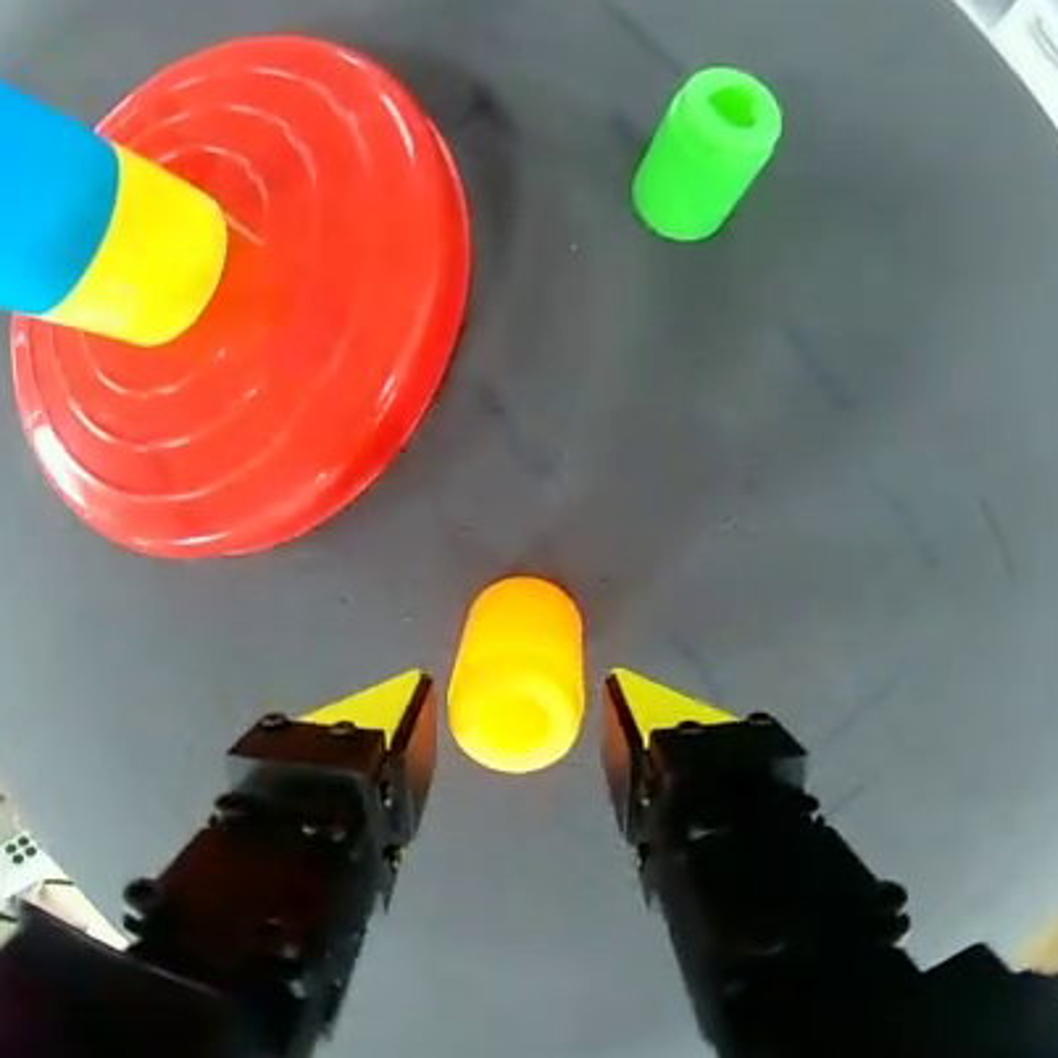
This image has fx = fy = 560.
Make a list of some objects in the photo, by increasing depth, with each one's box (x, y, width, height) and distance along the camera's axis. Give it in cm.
green cylinder: [632, 66, 150, 176], 9.3 cm
orange cylinder: [447, 576, 137, 198], 10.0 cm
red round plate: [11, 37, 460, 521], 12.7 cm

